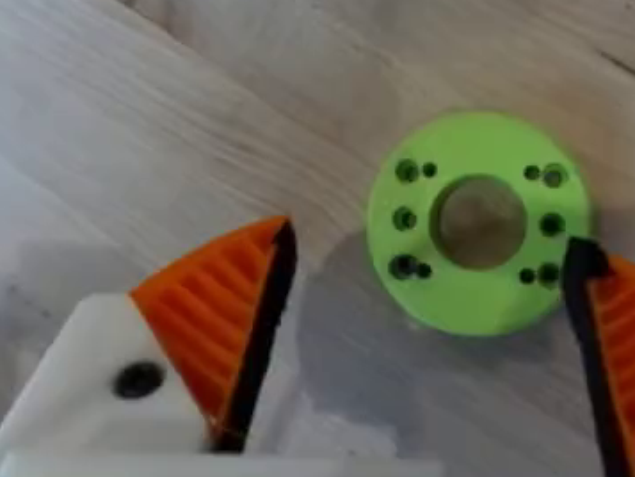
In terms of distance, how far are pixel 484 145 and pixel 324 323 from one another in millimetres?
101

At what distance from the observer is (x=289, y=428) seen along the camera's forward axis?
11.23 inches

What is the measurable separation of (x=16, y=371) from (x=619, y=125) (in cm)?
28.9

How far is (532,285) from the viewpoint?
0.782ft

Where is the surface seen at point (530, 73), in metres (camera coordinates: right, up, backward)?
(0.089, 0.069, -0.260)

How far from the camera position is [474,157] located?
247mm

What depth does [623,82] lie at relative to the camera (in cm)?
24.9

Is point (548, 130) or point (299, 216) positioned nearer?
point (548, 130)

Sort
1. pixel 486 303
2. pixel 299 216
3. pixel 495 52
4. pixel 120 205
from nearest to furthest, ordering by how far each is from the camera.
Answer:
pixel 486 303 → pixel 495 52 → pixel 299 216 → pixel 120 205

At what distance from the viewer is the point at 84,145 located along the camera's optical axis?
31.9 centimetres

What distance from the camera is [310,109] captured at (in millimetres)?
288

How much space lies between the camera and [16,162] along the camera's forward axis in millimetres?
329

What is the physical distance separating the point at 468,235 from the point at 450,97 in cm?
6.0

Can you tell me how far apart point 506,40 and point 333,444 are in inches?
7.30

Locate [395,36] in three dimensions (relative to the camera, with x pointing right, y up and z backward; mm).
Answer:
(34, 88, -278)

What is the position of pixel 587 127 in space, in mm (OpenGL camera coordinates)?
(110, 46, -252)

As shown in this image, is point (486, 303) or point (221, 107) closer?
point (486, 303)

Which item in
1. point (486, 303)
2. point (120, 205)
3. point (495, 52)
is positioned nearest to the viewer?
point (486, 303)

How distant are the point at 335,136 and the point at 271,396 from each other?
11.5 centimetres

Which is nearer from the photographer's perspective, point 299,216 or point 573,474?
point 573,474

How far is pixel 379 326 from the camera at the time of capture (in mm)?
275

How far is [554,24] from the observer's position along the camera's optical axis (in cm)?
25.8

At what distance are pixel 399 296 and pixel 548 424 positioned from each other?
0.262 ft
